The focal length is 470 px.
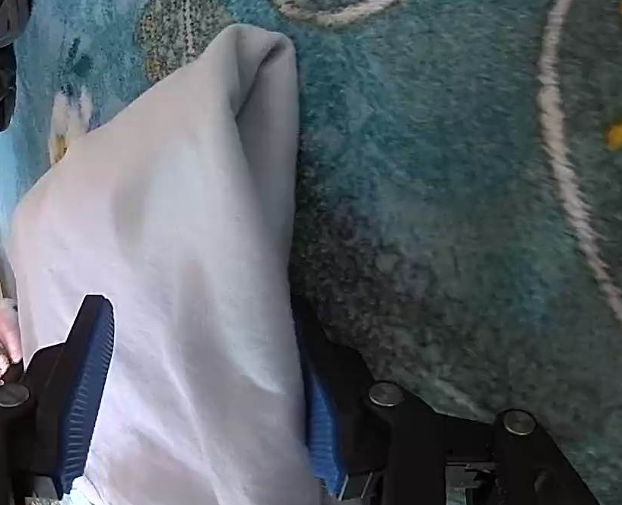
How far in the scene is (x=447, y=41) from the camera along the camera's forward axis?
0.08m

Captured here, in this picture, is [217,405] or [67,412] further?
[217,405]

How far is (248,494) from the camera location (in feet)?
0.36

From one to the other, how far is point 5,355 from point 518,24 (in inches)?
20.71

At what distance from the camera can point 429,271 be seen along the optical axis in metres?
0.09

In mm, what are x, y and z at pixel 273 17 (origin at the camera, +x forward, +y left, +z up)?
(109, 7, 60)

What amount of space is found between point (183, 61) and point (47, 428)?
12.1 cm

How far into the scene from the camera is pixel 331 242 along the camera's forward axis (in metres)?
0.11

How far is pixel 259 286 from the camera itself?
10.5 cm

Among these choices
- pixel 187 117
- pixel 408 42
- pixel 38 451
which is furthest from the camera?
pixel 187 117

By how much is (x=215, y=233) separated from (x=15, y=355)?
44.1cm

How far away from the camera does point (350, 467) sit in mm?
76

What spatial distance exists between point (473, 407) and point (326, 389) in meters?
0.03

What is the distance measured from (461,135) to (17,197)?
431 mm

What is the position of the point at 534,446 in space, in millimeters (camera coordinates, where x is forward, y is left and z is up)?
(75, -43, -36)

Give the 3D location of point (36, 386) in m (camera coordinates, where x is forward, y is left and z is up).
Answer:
(0.078, 0.052, -0.029)

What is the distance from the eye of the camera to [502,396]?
86 millimetres

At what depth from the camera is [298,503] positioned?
111 millimetres

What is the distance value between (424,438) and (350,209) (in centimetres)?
5.4

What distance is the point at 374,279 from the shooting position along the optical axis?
10.5cm

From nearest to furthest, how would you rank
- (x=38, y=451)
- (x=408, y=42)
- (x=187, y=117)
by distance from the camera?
(x=38, y=451)
(x=408, y=42)
(x=187, y=117)

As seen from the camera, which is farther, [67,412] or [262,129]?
[262,129]

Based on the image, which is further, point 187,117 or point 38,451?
point 187,117
